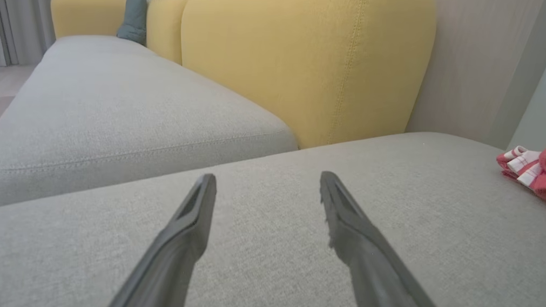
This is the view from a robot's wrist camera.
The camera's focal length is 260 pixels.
In terms of depth, which comes first from the camera: point (323, 164) or point (498, 9)?
point (323, 164)
From this vantage point, how far off is point (315, 253)?
18.3 centimeters
i need the depth for point (229, 56)
90.4 centimeters
